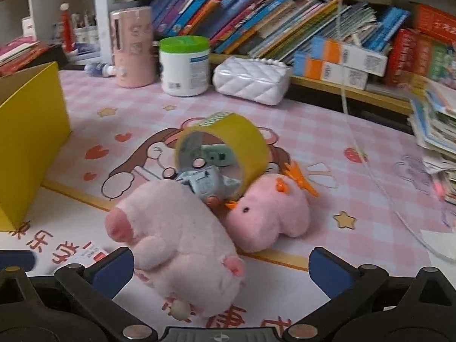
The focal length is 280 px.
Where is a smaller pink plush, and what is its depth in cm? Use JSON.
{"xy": [271, 215], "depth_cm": 22.4}
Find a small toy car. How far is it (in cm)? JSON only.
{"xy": [205, 183], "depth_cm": 25.0}
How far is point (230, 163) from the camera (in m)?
0.329
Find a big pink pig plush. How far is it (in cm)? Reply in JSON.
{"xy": [177, 238], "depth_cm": 17.4}
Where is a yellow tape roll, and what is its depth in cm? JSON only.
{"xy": [230, 144], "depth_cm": 23.5}
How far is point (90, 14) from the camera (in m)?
0.768
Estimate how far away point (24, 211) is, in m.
0.258
